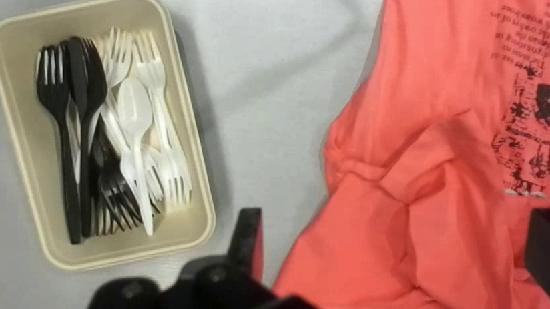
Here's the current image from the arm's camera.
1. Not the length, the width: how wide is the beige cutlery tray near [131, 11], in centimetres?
15.7 centimetres
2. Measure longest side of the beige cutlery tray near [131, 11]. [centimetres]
22.6 centimetres
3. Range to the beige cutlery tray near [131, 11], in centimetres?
42.0 centimetres
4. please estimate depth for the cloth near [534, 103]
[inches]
17.9 inches
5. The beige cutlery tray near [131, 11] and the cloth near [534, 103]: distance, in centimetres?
37.2 centimetres
